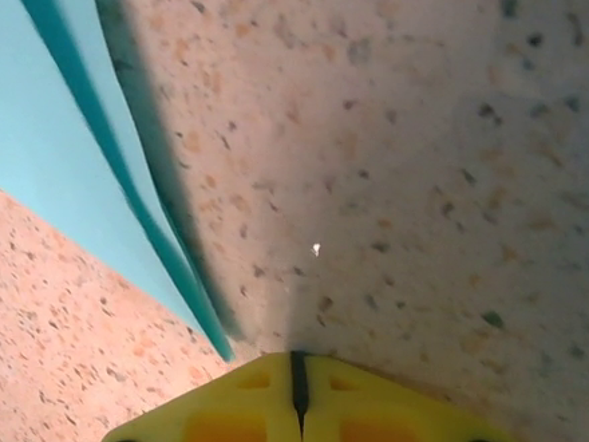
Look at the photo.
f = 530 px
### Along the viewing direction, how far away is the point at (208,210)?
Approx. 3.5 in.

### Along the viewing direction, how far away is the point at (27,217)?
Approx. 4.7 in.

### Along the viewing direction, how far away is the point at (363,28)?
Approx. 2.5 in.

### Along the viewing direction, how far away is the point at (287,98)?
Approx. 2.9 in.

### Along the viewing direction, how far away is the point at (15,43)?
Approx. 3.8 in.

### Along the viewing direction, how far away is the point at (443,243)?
Approx. 2.8 in.

